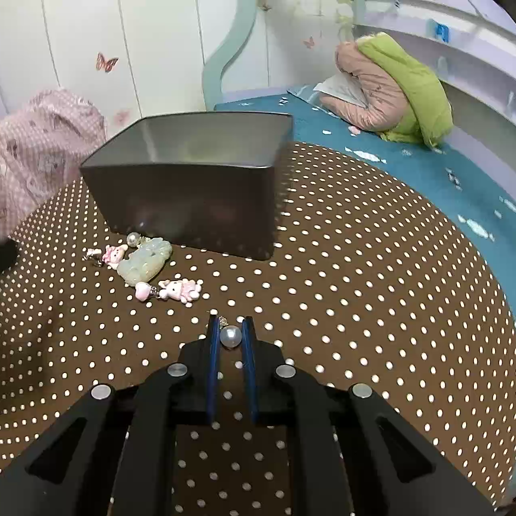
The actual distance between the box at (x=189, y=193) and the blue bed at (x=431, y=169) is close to 1094 millimeters.
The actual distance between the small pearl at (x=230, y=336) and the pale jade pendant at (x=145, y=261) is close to 79 millimeters.
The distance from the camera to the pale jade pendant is 163 millimeters.
